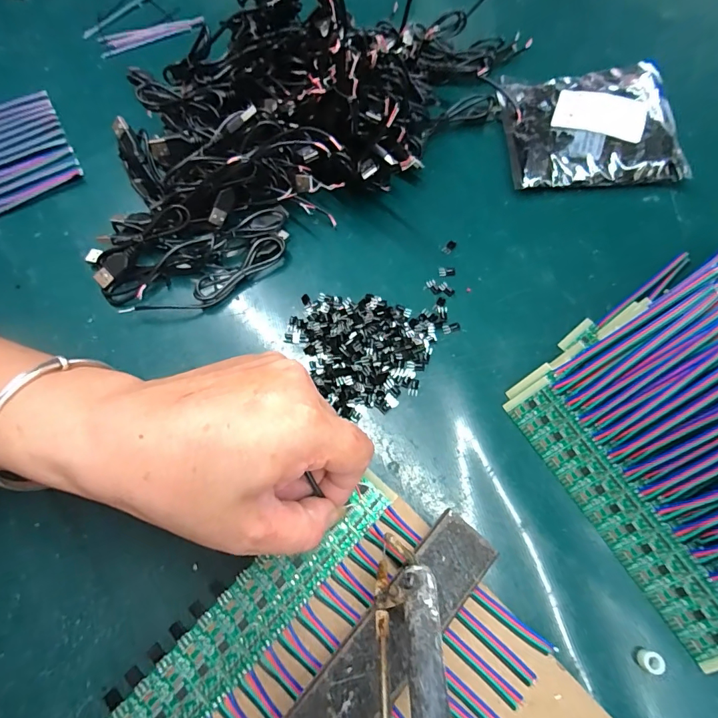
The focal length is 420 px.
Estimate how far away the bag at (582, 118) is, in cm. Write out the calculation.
Endpoints: (502, 126), (676, 126)
Actual span ~ 14.8 cm
Span in pixels = 676 - 502 = 174 px
Distance from the camera = focal length * actual span / span in pixels = 420 * 14.8 / 174 = 35.7 cm
